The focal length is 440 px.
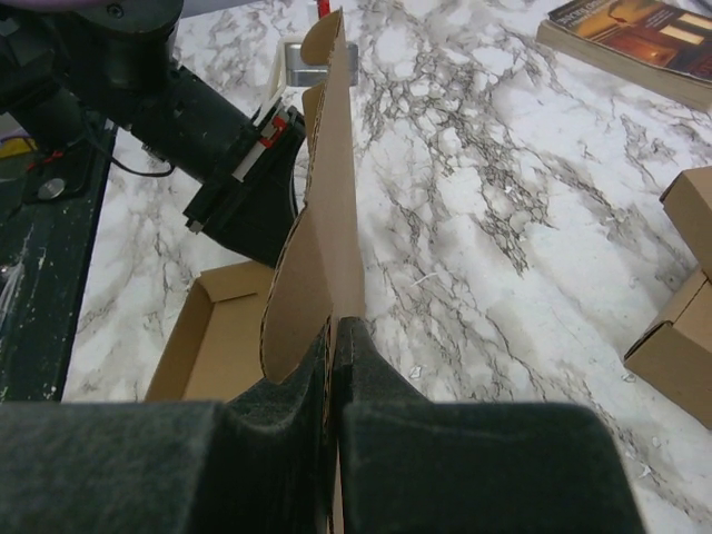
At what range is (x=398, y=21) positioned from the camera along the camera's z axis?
571 millimetres

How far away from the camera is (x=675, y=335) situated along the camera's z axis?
24.9 cm

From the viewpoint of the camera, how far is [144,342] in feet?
1.179

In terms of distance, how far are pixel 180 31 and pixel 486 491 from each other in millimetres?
754

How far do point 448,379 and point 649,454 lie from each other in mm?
129

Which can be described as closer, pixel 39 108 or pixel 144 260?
pixel 144 260

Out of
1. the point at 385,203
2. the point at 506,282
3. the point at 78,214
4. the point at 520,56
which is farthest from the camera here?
the point at 520,56

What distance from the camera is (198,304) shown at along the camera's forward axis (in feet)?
1.125

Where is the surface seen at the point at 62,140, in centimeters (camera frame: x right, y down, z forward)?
(-33.4, -14.5, 49.0)

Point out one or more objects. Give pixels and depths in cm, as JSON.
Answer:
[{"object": "open tray", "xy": [216, 339], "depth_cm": 33.0}]

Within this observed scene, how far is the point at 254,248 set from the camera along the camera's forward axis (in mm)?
323

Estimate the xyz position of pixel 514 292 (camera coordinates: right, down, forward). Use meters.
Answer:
(0.122, 0.018, 0.340)

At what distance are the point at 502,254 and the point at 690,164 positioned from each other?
0.645 feet

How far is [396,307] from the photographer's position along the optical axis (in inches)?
13.64

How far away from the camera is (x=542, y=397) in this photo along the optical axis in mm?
295

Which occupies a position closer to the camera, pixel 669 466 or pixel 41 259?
pixel 669 466

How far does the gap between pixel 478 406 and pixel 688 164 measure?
0.465 metres

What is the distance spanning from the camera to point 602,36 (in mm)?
467
